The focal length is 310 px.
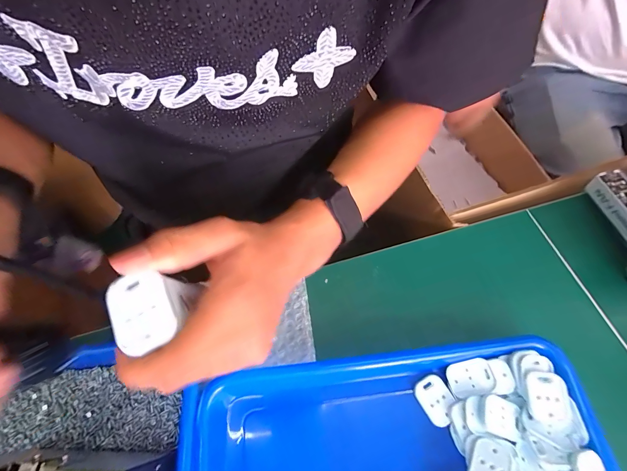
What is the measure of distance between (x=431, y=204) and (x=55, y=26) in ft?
1.27

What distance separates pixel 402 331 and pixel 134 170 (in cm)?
61.7

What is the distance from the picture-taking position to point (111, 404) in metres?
0.28

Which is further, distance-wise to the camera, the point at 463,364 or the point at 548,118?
the point at 548,118

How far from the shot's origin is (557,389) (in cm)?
26.7

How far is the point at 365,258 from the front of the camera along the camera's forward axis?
769 millimetres

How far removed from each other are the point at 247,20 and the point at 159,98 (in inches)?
3.11

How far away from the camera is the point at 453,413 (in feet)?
0.92

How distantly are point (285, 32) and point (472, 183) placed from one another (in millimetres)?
725

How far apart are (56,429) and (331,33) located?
15.16 inches

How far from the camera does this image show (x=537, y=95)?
70.1 cm

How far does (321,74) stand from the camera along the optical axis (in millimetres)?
211

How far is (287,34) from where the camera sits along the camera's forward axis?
17.3 cm

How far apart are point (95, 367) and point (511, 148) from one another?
2.681 feet

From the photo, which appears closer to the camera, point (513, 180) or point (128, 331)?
point (128, 331)

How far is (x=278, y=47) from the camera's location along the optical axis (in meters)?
0.18

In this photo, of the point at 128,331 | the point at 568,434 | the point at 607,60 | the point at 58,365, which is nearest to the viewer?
the point at 128,331

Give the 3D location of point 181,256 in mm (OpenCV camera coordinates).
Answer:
(-72, 12, 171)

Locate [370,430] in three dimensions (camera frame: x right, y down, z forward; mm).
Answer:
(55, 187, 301)

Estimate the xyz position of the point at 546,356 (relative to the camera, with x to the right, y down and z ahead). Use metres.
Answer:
(0.213, 0.110, 0.286)

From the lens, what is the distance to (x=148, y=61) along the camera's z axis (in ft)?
0.57

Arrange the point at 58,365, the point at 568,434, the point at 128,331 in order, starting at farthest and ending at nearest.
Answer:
the point at 568,434 → the point at 58,365 → the point at 128,331

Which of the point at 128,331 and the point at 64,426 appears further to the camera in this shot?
the point at 64,426
